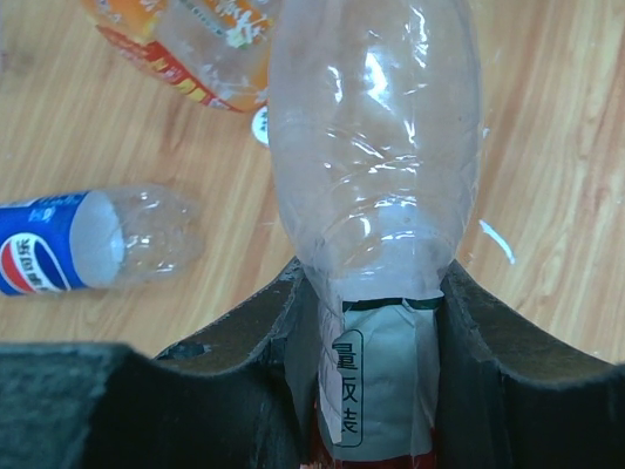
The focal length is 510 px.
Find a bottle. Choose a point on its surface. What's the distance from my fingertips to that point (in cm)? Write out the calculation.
Where the fingertips would meet: pixel (377, 251), depth ≈ 14.9 cm
Bottle: pixel (374, 61), depth ≈ 10.5 cm
Forward = object depth − fingertip depth = 10.5 − 14.9 = -4.4 cm
Right of the fingertips ≈ 0.0 cm
Down from the fingertips ≈ -4.5 cm
Distance = √(forward² + right² + down²) = √((-4.4)² + 0.0² + (-4.5)²) = 6.3 cm
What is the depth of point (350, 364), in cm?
9.8
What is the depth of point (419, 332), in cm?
10.1
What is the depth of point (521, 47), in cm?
34.0
